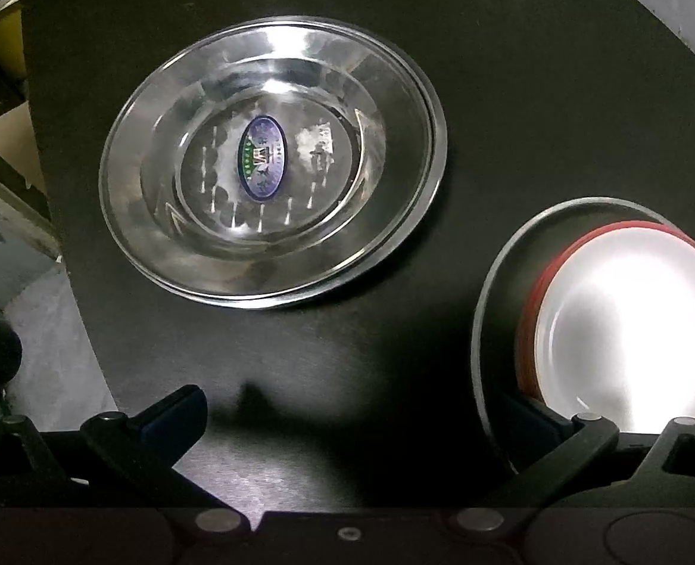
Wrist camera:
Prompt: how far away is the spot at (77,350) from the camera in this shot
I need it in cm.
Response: 96.5

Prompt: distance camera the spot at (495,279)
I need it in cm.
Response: 15.1

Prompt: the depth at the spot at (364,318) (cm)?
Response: 19.9

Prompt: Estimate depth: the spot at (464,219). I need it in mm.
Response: 213

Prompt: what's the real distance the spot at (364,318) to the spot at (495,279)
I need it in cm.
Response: 6.8

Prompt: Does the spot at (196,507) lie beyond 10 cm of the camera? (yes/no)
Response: no

